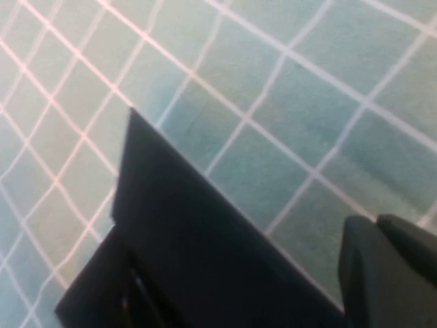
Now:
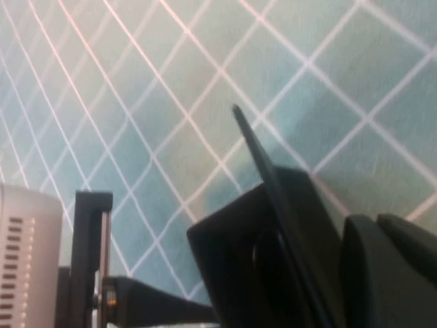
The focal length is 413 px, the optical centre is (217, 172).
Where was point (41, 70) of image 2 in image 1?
out of view
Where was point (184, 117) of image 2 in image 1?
[52, 183]
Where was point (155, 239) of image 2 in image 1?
[30, 309]
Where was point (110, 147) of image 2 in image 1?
out of view
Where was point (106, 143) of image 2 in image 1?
out of view
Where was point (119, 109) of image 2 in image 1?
out of view
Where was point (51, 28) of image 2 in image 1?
out of view
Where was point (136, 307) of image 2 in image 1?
out of view
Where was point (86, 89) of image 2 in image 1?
out of view
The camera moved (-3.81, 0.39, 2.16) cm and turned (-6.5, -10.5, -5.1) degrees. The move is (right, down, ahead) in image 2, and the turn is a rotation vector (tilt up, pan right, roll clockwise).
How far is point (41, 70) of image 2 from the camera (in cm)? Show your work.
Same point in image 1: out of view, so can't triangulate
Estimated depth ~ 43.5 cm
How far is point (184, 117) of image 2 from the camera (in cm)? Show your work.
Same point in image 1: (52, 183)
Lens distortion: small
Without the rotation = (52, 183) rotated by (6.5, 10.5, 5.1) degrees = (136, 126)
Disparity in x = 136 - 184 = -48 px
Pixels from centre = 136 - 217 = -81 px
Depth = (focal length * move right - pixels from centre * move ahead) / disparity = (413 * (-3.81) - (-81) * 2.16) / (-48) = (-1573.53 - (-174.96)) / (-48) = -1398.57 / (-48) = 29.1 cm
